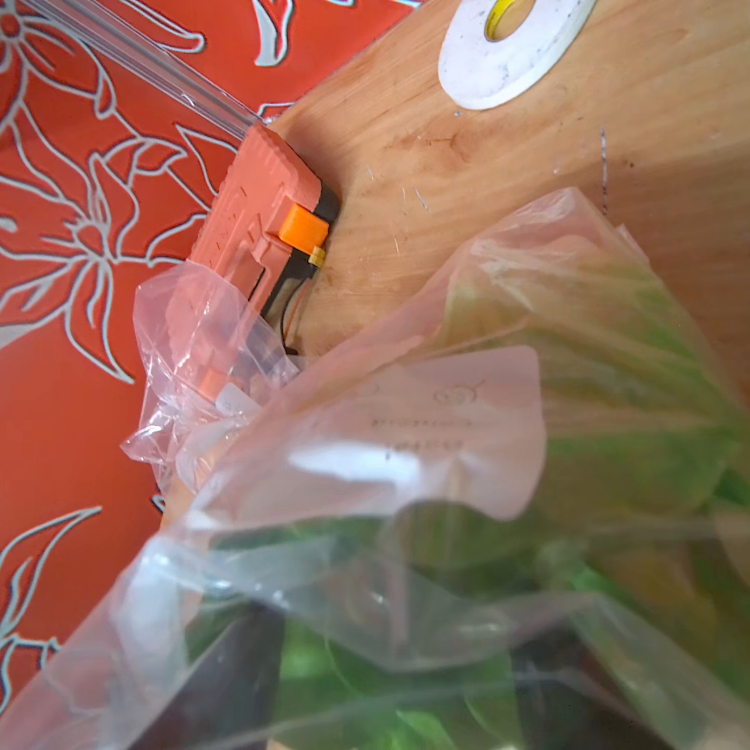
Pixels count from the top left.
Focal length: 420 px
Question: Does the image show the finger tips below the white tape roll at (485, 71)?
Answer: Yes.

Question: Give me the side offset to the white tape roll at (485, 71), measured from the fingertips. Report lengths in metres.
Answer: 0.057 metres right, approximately.

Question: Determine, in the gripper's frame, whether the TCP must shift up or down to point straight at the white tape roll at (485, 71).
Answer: It's up.

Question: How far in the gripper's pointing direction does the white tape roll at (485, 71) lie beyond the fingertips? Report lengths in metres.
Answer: That'd be 0.288 metres.

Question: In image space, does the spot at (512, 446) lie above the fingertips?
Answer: Yes.

